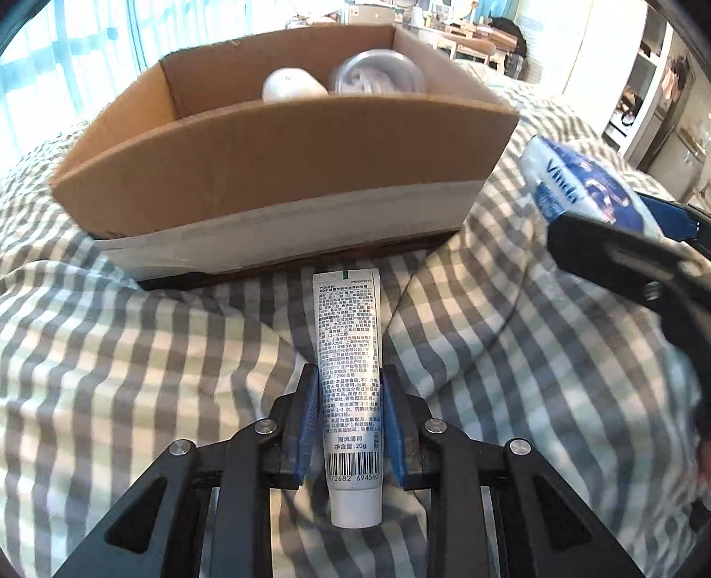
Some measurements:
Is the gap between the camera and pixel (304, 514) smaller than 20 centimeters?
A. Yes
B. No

A. Yes

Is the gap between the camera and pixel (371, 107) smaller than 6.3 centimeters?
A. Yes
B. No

B. No

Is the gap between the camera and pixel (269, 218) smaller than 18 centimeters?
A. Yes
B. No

A. Yes

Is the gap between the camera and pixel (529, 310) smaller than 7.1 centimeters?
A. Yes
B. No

B. No

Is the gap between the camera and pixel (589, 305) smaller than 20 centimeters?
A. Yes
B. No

A. Yes

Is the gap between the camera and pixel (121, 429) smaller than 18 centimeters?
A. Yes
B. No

A. Yes

